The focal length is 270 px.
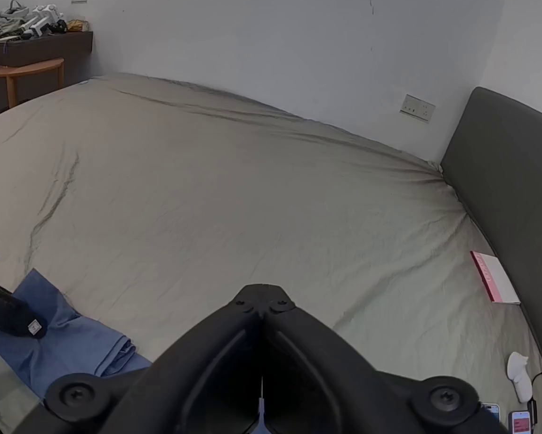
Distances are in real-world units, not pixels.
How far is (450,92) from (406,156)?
0.425 meters

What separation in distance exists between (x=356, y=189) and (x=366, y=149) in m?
0.426

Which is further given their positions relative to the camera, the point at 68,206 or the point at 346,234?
the point at 346,234

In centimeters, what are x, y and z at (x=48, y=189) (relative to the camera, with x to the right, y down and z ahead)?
(-54.0, -4.3, 50.0)

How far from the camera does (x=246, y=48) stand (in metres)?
1.154

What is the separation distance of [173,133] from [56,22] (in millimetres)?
1228

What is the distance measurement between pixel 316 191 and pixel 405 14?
99.6cm

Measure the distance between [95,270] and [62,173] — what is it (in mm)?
341

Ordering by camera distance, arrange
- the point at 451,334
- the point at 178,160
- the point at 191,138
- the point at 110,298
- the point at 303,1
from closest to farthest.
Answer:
the point at 110,298 < the point at 451,334 < the point at 178,160 < the point at 191,138 < the point at 303,1

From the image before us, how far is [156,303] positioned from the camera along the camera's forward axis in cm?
40.7

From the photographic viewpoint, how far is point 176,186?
647mm

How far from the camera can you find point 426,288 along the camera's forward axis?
1.883 ft

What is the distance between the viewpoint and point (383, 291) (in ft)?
1.788

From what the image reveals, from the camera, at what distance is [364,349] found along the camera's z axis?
428mm

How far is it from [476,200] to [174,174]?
114.4 cm

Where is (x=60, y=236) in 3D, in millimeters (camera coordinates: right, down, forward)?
(-419, 57, 427)

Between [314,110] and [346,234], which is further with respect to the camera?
[314,110]

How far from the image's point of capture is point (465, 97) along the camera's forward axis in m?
1.061

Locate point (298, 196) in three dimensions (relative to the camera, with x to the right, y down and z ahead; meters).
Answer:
(0.078, -0.056, 0.748)

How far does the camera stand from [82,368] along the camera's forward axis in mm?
273

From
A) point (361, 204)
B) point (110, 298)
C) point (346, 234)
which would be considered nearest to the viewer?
point (110, 298)

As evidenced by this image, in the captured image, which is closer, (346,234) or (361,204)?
(346,234)

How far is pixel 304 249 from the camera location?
596 mm
